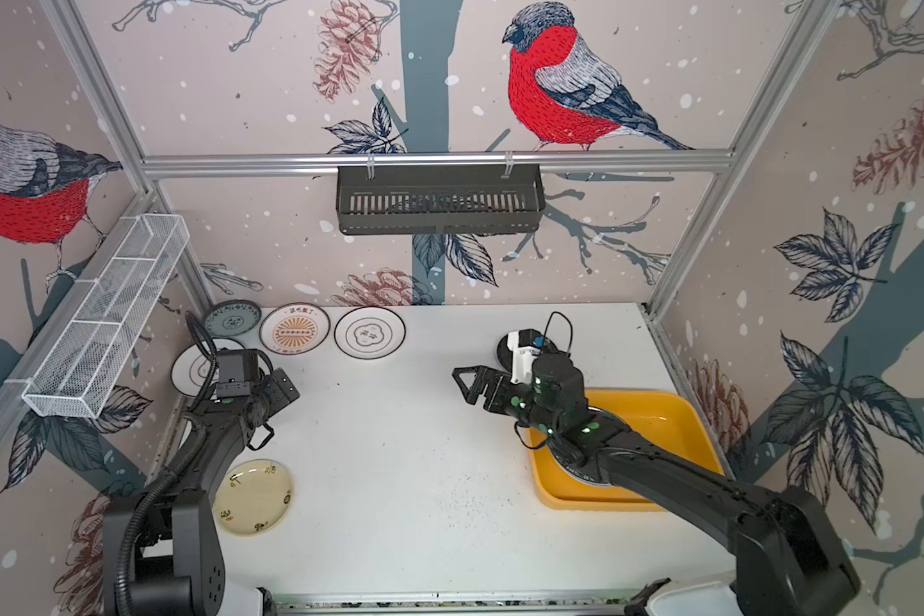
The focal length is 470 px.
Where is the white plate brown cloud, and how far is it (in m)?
(362, 333), 1.165 m
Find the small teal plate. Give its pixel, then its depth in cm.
(230, 317), 120.8 cm
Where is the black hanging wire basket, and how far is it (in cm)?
(373, 198), 95.2 cm
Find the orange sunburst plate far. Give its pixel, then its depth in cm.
(290, 328), 118.5 cm
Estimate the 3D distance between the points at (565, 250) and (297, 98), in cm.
68.8
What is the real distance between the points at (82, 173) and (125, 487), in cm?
58.7
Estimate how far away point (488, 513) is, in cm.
88.4
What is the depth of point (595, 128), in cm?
92.3
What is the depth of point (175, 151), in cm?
95.5
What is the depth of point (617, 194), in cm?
102.8
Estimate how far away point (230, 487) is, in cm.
91.7
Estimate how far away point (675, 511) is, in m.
0.527
